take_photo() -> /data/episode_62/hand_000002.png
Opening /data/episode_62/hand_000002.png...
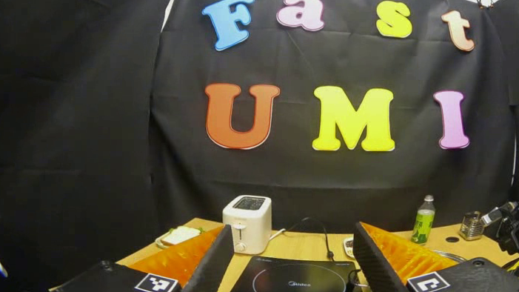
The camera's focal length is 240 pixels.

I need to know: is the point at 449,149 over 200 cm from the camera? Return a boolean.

False

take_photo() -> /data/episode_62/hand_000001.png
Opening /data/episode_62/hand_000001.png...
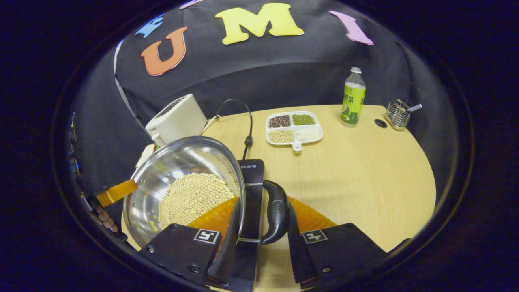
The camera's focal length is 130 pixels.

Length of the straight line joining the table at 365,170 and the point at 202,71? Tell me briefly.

Estimated: 71.2 cm.

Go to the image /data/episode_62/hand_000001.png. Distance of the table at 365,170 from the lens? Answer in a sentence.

I'd say 22.6 cm.

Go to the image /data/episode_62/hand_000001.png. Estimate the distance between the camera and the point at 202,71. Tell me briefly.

Roughly 44.9 cm from the viewpoint.

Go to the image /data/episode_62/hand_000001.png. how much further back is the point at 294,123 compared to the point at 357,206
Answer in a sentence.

It's 21.1 cm deeper.

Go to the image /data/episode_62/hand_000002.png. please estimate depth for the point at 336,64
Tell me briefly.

Approximately 89.3 cm.

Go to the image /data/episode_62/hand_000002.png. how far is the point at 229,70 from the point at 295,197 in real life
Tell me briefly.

Around 64.9 cm.

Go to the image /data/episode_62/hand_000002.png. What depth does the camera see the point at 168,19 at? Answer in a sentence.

It's 98.4 cm away.

